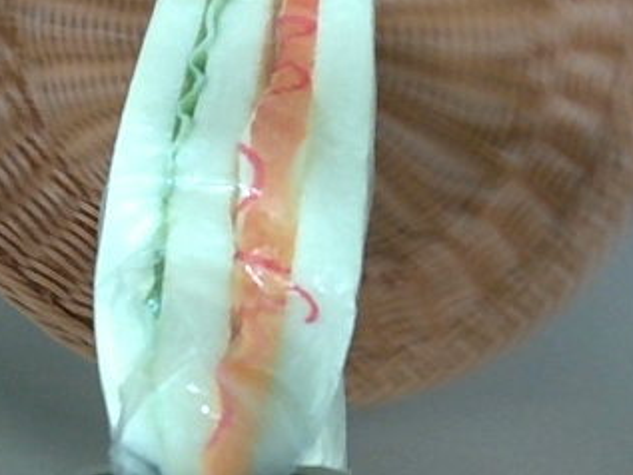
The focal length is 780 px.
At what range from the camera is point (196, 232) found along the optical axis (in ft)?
0.431

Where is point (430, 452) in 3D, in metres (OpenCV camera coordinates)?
(0.055, 0.104, 0.388)

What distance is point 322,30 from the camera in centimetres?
15.3

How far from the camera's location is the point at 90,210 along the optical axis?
1.124 ft

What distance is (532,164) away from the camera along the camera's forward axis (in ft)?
0.984

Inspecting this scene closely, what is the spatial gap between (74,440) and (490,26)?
0.298 meters

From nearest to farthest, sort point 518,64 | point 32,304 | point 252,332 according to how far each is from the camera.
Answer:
point 252,332 → point 518,64 → point 32,304

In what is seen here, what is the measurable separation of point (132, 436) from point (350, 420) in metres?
0.278

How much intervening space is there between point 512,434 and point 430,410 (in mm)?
40

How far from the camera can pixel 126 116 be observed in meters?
0.144

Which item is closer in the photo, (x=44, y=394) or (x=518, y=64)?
(x=518, y=64)

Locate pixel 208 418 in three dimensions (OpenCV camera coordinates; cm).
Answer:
(-1.6, 2.7, 11.9)

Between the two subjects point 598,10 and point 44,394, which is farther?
point 44,394

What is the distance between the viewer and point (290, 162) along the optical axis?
0.138 m

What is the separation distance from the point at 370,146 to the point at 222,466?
6.2cm

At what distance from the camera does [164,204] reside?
134mm

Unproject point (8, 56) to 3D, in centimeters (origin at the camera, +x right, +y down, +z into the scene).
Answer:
(-13.3, -7.8, 32.3)

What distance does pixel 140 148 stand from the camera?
140mm

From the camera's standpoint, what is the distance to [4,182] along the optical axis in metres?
0.324

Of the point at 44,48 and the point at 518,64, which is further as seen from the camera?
the point at 44,48

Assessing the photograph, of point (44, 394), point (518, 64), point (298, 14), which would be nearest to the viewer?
point (298, 14)

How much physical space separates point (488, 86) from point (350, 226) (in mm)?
187
